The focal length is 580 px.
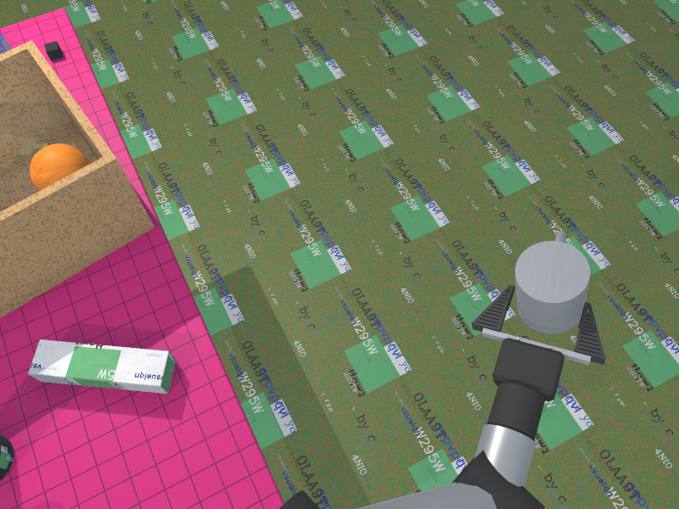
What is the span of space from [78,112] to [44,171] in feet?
0.408

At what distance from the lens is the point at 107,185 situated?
0.754 meters

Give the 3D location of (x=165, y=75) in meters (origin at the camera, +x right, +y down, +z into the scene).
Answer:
(-0.674, -0.693, 2.251)

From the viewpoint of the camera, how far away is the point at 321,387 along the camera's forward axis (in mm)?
1685

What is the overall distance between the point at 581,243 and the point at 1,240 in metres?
1.697

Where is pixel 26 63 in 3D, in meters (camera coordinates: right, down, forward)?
(-0.447, -0.273, 0.833)

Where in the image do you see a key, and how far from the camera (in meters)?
[30, 147], 0.879 meters

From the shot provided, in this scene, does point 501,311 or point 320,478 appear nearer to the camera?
point 501,311

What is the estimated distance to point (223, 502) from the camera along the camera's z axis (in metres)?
0.701

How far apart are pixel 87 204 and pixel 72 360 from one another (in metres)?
0.201

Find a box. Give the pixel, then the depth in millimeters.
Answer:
(103, 366), 741 millimeters

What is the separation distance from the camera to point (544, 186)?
6.593 ft

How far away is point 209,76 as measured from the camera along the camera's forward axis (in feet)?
7.371

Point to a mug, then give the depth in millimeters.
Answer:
(552, 285), 624 millimeters

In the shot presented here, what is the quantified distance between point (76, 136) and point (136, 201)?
0.240m

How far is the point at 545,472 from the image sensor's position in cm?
157.7

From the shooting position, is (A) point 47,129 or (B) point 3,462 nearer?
(B) point 3,462

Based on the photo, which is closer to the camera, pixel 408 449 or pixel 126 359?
pixel 126 359

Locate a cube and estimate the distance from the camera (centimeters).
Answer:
(53, 51), 102.4 centimeters

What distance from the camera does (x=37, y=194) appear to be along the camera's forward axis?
70.4 centimetres

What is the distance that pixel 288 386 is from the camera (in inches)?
66.39
